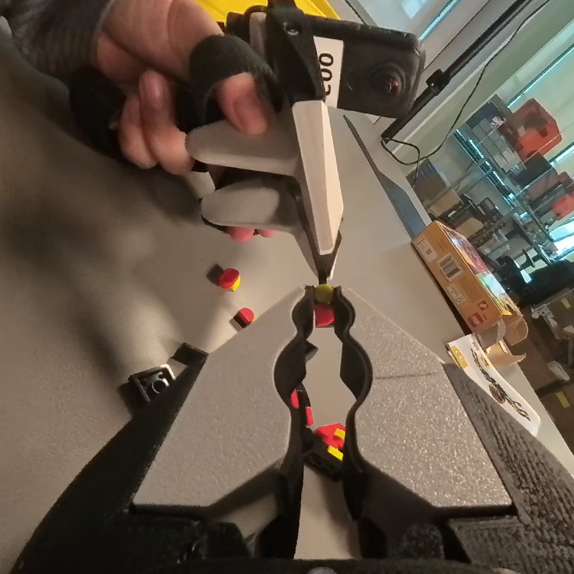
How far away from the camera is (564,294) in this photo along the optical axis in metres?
3.361

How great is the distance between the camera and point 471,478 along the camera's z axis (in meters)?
0.062

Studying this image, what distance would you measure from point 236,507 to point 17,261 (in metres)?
0.135

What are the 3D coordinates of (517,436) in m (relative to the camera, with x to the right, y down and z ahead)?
(0.046, 0.030, 0.069)

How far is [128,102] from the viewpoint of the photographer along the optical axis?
0.215 m

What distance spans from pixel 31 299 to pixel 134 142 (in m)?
0.103

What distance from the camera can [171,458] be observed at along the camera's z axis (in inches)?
2.83

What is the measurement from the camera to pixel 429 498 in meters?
0.059

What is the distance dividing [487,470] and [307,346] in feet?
0.529

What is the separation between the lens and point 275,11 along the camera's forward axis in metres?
0.185

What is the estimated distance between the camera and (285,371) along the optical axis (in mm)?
98

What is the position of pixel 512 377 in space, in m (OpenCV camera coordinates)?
(0.320, 0.131, 0.501)

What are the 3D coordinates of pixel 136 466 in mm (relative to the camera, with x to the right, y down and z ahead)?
(-27, 34, 71)

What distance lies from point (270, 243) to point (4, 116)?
0.151m

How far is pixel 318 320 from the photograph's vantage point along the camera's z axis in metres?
0.147

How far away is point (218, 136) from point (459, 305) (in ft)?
1.363

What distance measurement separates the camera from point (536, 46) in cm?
302.4

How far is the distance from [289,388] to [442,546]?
57 mm
